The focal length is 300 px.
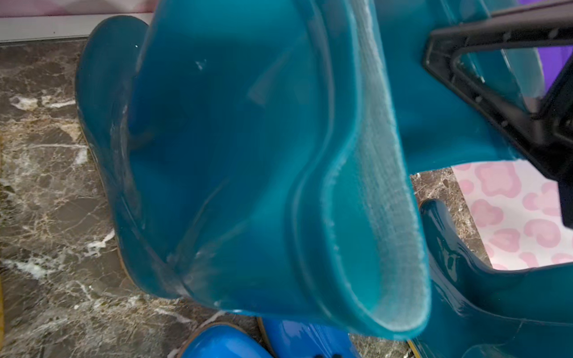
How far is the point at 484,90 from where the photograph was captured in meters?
0.129

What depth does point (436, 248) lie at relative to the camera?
0.419 m

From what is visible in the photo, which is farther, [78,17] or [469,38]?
[78,17]

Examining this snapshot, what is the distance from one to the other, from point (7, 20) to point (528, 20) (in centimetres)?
39.8

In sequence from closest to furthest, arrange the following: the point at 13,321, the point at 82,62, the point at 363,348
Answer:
1. the point at 13,321
2. the point at 82,62
3. the point at 363,348

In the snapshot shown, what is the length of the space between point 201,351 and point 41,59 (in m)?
0.281

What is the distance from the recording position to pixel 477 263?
1.303 feet

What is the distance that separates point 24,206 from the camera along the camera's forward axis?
0.272m

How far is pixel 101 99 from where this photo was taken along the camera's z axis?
28.1 centimetres

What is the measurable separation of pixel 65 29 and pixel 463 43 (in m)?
0.353

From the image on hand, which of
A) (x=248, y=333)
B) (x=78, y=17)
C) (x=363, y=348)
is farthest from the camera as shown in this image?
(x=363, y=348)

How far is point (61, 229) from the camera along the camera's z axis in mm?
278

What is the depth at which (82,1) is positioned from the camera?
33.5 cm

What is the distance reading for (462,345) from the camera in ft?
1.105

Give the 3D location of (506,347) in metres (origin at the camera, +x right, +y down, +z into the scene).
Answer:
(0.249, 0.179, 0.298)

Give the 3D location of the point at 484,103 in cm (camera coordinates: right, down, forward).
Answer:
(9.3, -3.3, 13.1)

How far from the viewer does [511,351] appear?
0.960ft

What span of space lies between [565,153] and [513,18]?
5.8 centimetres

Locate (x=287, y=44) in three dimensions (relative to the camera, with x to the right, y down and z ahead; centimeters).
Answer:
(0.1, -4.5, 11.3)

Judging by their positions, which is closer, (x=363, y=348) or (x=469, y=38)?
(x=469, y=38)

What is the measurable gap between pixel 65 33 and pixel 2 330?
0.245 m

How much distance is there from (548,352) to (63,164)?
491mm

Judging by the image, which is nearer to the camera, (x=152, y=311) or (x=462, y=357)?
(x=152, y=311)
